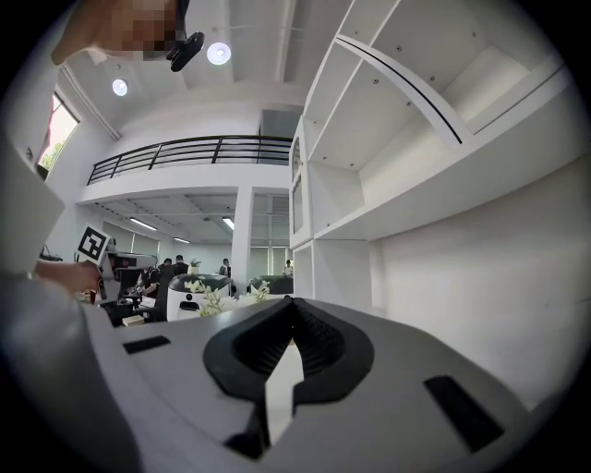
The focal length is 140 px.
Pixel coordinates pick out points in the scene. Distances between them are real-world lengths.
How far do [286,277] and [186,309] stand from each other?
87.2cm

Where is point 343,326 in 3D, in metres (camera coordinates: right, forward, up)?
(0.026, 0.066, -0.050)

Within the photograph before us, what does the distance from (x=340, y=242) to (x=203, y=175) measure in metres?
2.424

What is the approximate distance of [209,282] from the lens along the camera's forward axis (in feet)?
3.309

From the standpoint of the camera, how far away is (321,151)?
46.4cm

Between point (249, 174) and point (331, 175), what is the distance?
6.131 ft

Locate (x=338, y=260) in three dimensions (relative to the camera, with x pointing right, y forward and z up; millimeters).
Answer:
(141, 444, -89)

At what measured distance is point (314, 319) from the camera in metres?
0.079

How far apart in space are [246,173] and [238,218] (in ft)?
2.476

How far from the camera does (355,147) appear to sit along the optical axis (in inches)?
17.14

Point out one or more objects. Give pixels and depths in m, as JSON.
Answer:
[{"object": "flowers", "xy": [219, 298], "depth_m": 0.237}]

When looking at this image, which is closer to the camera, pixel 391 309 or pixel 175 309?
pixel 391 309

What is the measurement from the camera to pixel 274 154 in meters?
2.486

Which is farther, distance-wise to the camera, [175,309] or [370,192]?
[175,309]

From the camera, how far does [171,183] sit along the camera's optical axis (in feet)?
6.014

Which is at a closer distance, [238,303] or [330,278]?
[238,303]

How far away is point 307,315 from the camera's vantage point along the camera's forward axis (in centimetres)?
8.6

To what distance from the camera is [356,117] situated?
1.047 ft
